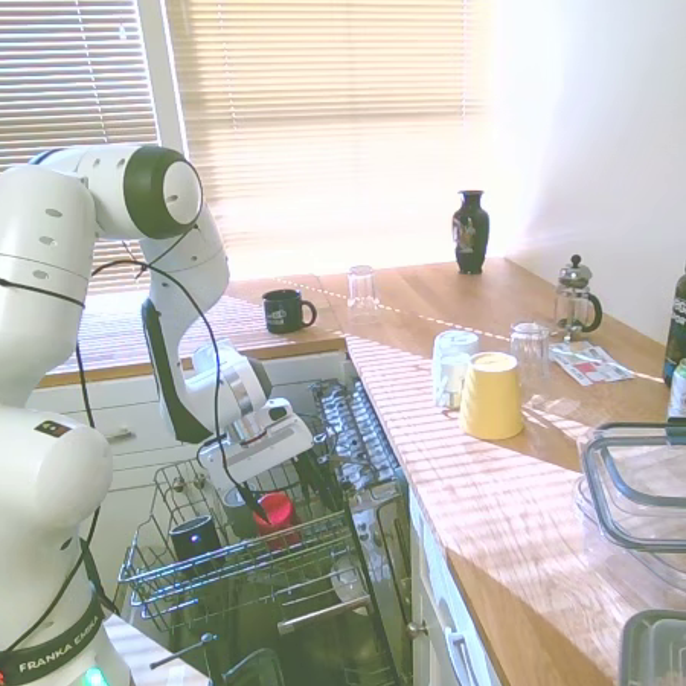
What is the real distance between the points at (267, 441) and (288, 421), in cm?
5.4
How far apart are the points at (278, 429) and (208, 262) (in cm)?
38.9
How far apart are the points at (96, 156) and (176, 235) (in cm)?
14.3
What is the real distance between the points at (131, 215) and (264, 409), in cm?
49.6
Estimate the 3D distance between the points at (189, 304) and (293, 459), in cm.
40.8
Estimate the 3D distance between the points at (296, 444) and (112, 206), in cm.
58.6
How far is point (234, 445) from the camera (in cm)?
107.9
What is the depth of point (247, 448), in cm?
109.0
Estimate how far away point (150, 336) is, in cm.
85.1
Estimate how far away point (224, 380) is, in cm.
95.3
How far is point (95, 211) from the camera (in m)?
0.657
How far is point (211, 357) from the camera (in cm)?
101.3
